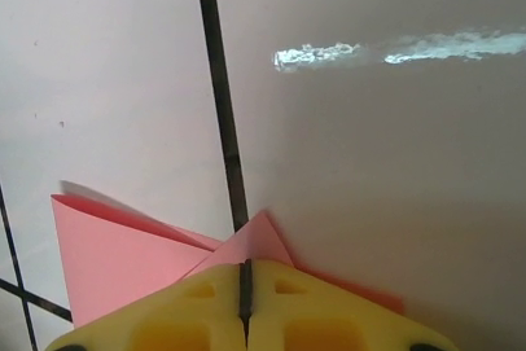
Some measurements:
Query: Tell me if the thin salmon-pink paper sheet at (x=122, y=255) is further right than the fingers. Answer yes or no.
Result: no
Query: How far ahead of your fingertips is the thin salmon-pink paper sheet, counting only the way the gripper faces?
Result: 24mm
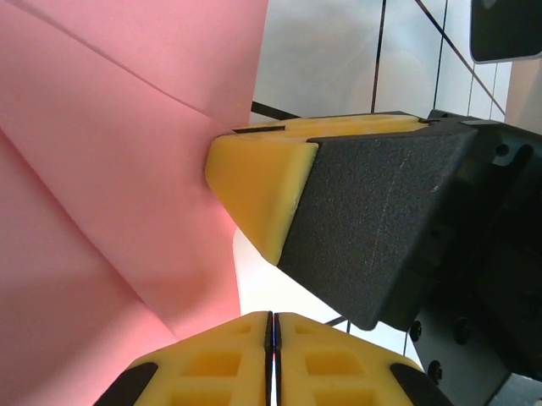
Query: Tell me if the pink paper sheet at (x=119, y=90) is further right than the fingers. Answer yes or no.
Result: no
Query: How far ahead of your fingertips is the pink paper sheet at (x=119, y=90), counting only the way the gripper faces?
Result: 24mm
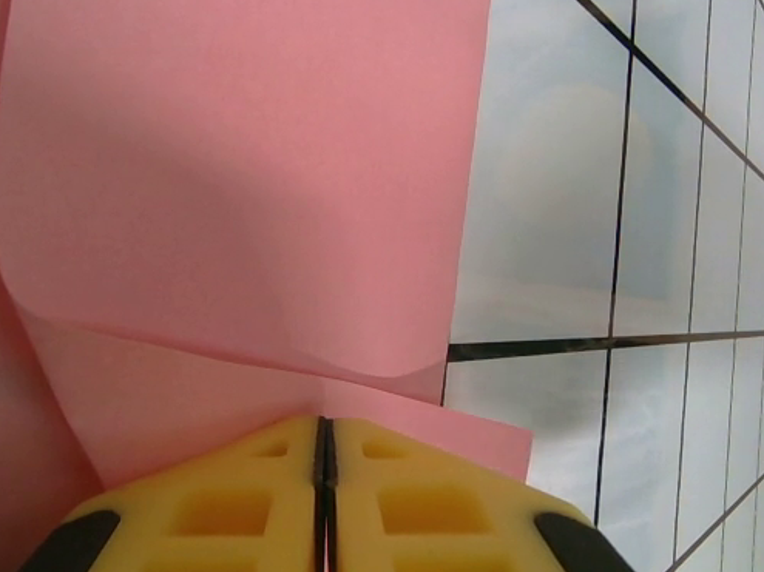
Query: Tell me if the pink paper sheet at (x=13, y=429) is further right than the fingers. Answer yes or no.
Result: no
